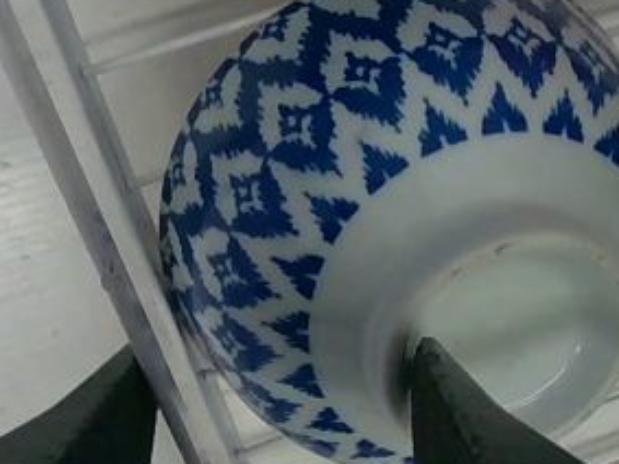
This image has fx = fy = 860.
Question: What distance separates the spot at pixel (567, 246) from the camera? (Unit: m) Number only.
Answer: 0.139

Question: How far from the camera would you say the patterned bowl at (377, 141) is? (Unit: m) Number only.
Answer: 0.140

Question: Depth of the spot at pixel (600, 290) from the viewer? (Unit: m) Number only.
Answer: 0.144

Question: What's the depth of the spot at pixel (313, 311) in this frame? (Unit: m) Number only.
Answer: 0.148

